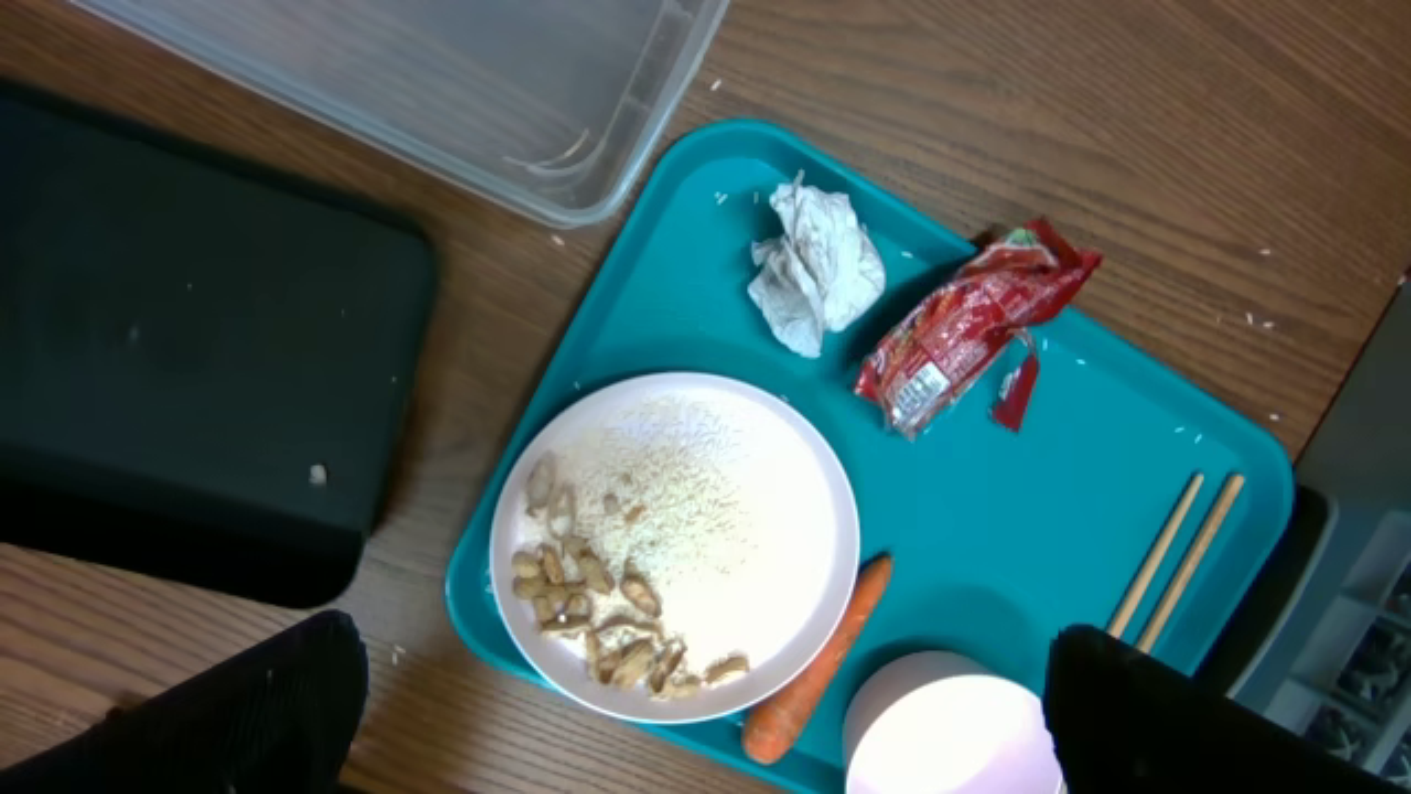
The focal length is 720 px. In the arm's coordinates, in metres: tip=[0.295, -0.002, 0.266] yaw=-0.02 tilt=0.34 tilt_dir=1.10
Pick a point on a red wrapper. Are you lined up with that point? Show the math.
Red wrapper: at (1010, 287)
Where the gripper would land: (624, 387)
Error right in the picture ≈ 0.189 m
Error up in the picture ≈ 0.050 m
Picture right, in the arm's axes = (cos(yaw), sin(yaw)) = (cos(-0.02), sin(-0.02)) = (1.000, -0.020)
Picture up, in the arm's axes = (-sin(yaw), cos(yaw)) = (0.020, 1.000)
Move = error right × picture right + error up × picture up = 0.189 × (1.000, -0.020) + 0.050 × (0.020, 1.000) = (0.190, 0.046) m
New position = tip + move = (0.295, -0.002) + (0.190, 0.046) = (0.485, 0.044) m
Distance to move = √(0.190² + 0.046²) = 0.195 m
Lined up (within 0.02 m)? 0.195 ≥ 0.02, so no
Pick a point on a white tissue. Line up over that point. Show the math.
White tissue: at (816, 287)
Where the gripper would land: (624, 387)
Error right in the picture ≈ 0.087 m
Error up in the picture ≈ 0.048 m
Picture right, in the arm's axes = (cos(yaw), sin(yaw)) = (cos(-0.02), sin(-0.02)) = (1.000, -0.020)
Picture up, in the arm's axes = (-sin(yaw), cos(yaw)) = (0.020, 1.000)
Move = error right × picture right + error up × picture up = 0.087 × (1.000, -0.020) + 0.048 × (0.020, 1.000) = (0.088, 0.046) m
New position = tip + move = (0.295, -0.002) + (0.088, 0.046) = (0.383, 0.044) m
Distance to move = √(0.088² + 0.046²) = 0.099 m
Lined up before the move (within 0.02 m)? 0.099 ≥ 0.02, so no
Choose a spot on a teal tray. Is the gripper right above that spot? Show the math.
Teal tray: at (1010, 517)
Where the gripper would land: (624, 387)
Error right in the picture ≈ 0.216 m
Error up in the picture ≈ -0.078 m
Picture right, in the arm's axes = (cos(yaw), sin(yaw)) = (cos(-0.02), sin(-0.02)) = (1.000, -0.020)
Picture up, in the arm's axes = (-sin(yaw), cos(yaw)) = (0.020, 1.000)
Move = error right × picture right + error up × picture up = 0.216 × (1.000, -0.020) + (-0.078) × (0.020, 1.000) = (0.214, -0.082) m
New position = tip + move = (0.295, -0.002) + (0.214, -0.082) = (0.509, -0.084) m
Distance to move = √(0.214² + (-0.082)²) = 0.229 m
Lined up (within 0.02 m)? 0.229 ≥ 0.02, so no
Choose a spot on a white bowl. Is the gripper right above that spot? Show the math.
White bowl: at (805, 481)
Where the gripper would land: (624, 387)
Error right in the picture ≈ 0.093 m
Error up in the picture ≈ -0.051 m
Picture right, in the arm's axes = (cos(yaw), sin(yaw)) = (cos(-0.02), sin(-0.02)) = (1.000, -0.020)
Picture up, in the arm's axes = (-sin(yaw), cos(yaw)) = (0.020, 1.000)
Move = error right × picture right + error up × picture up = 0.093 × (1.000, -0.020) + (-0.051) × (0.020, 1.000) = (0.092, -0.053) m
New position = tip + move = (0.295, -0.002) + (0.092, -0.053) = (0.387, -0.055) m
Distance to move = √(0.092² + (-0.053)²) = 0.106 m
Lined up (within 0.02 m)? 0.106 ≥ 0.02, so no
